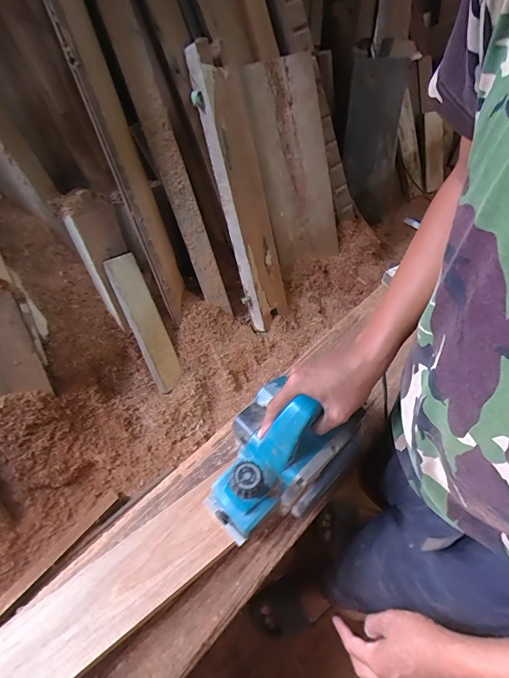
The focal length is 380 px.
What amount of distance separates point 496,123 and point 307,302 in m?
1.108

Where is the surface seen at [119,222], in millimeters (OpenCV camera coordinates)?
(-389, -336, 1082)

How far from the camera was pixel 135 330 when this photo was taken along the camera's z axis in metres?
1.095

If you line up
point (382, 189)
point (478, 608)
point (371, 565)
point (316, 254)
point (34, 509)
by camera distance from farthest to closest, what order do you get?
point (382, 189) → point (316, 254) → point (34, 509) → point (371, 565) → point (478, 608)

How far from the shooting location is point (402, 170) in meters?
1.919

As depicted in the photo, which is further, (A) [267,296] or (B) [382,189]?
(B) [382,189]

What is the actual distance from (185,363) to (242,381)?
0.645 feet

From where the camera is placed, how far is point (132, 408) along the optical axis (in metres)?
1.156

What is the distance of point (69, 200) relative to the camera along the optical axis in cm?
97.8

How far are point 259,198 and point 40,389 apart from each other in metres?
0.831

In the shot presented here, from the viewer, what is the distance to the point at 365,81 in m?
1.467

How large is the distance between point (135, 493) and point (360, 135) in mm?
1573

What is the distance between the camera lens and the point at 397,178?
188.0cm

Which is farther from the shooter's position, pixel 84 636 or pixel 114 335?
pixel 114 335

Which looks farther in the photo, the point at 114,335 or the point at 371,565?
the point at 114,335

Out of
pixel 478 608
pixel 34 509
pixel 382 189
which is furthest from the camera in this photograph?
pixel 382 189

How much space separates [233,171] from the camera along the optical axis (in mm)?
1056

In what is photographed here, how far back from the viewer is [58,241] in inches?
41.16

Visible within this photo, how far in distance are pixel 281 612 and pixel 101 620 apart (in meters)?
0.749

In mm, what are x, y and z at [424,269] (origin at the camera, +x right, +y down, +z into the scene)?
(200, -81, 443)

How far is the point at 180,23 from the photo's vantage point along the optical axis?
94.7cm

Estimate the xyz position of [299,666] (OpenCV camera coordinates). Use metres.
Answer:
(0.117, 0.845, 0.969)

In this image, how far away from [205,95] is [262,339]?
70.0 centimetres
